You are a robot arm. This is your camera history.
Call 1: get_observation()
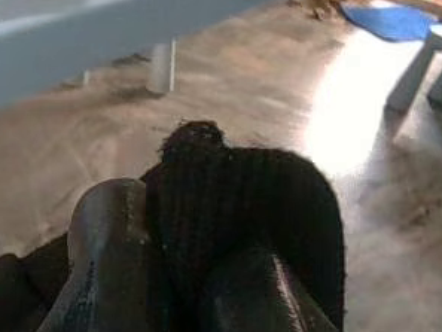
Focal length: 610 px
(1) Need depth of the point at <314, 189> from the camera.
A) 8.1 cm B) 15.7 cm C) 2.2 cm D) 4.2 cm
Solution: A
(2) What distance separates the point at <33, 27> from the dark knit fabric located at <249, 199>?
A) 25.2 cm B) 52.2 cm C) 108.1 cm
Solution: A
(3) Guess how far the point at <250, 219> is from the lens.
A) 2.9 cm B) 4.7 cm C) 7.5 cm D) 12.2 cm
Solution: C
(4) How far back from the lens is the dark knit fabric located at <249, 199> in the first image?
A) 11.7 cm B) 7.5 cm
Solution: B
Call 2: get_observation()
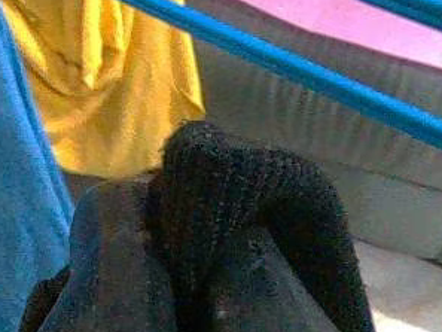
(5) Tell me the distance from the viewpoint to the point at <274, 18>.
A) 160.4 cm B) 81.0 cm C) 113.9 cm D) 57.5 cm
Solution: B
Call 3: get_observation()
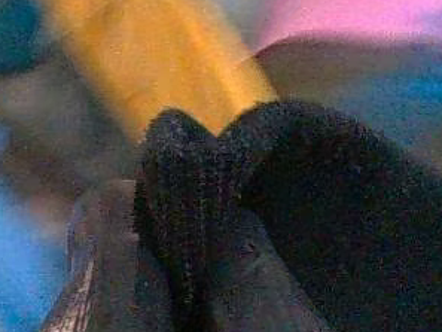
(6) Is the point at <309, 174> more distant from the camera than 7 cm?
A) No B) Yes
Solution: B
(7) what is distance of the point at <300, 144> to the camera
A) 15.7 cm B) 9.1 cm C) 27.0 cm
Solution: B
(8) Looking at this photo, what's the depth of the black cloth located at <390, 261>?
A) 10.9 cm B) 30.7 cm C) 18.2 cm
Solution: A
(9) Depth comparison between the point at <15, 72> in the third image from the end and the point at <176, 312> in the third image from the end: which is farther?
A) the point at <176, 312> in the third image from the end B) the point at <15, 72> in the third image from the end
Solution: B
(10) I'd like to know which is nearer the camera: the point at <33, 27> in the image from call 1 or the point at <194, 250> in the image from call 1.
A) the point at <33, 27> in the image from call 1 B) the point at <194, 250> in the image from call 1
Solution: B
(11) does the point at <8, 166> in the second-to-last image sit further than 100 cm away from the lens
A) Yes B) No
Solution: B
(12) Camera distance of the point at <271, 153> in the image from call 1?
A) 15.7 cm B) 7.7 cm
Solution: B
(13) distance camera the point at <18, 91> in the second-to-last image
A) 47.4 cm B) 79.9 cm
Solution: A
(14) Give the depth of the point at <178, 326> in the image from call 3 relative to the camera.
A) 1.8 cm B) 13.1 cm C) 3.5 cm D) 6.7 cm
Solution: D
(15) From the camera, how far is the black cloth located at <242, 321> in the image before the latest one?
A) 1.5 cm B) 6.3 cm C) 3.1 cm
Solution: B
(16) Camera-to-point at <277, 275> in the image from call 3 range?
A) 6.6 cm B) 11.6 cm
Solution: A
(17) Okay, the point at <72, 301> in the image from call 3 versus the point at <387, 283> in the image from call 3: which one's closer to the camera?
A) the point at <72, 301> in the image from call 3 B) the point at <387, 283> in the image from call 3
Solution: A
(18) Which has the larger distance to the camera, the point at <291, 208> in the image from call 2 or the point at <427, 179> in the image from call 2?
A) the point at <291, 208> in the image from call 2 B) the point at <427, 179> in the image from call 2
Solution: B
